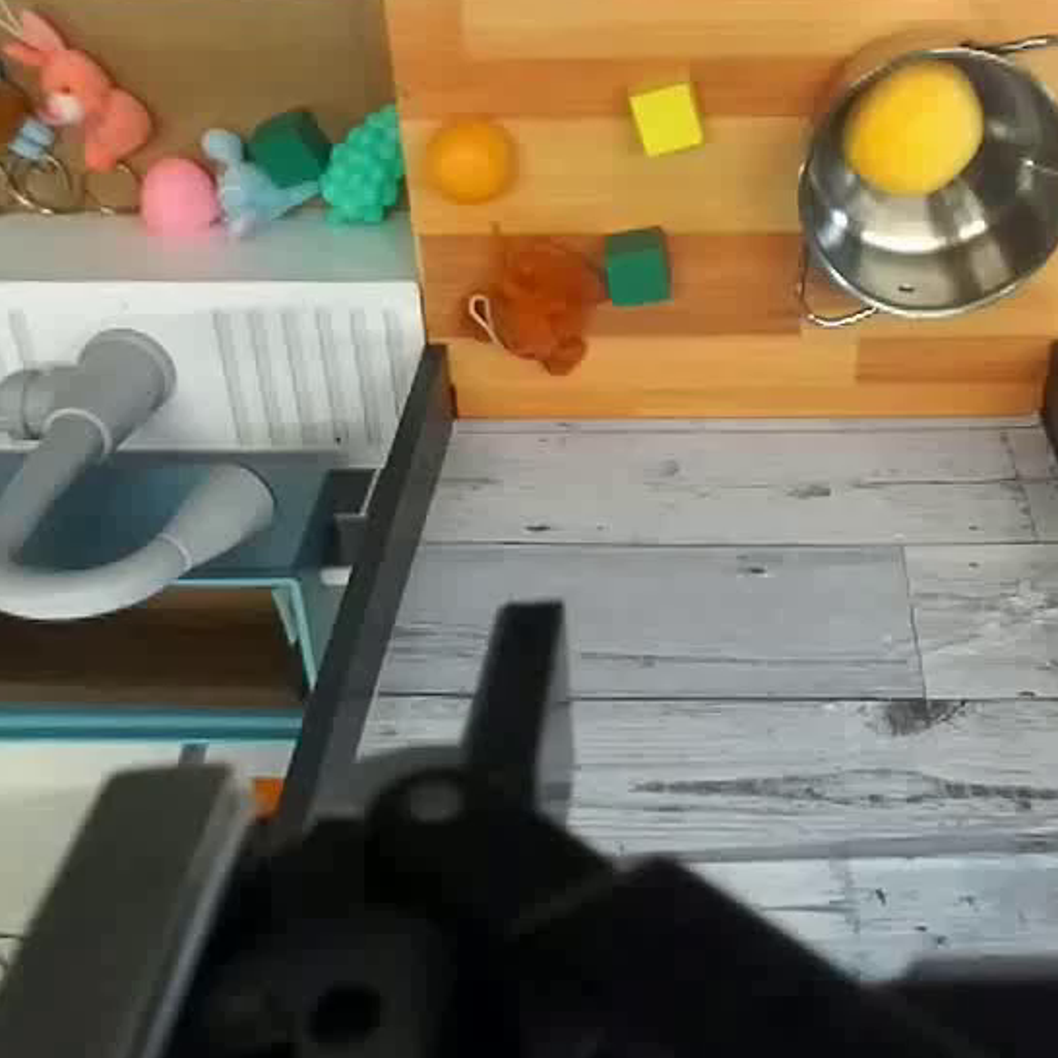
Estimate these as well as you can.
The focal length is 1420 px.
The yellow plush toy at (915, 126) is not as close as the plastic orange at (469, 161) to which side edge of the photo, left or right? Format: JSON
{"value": "left"}
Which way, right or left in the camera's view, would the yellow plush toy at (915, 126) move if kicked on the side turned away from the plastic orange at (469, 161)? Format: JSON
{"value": "left"}
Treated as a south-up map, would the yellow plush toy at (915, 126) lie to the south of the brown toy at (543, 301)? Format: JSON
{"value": "yes"}
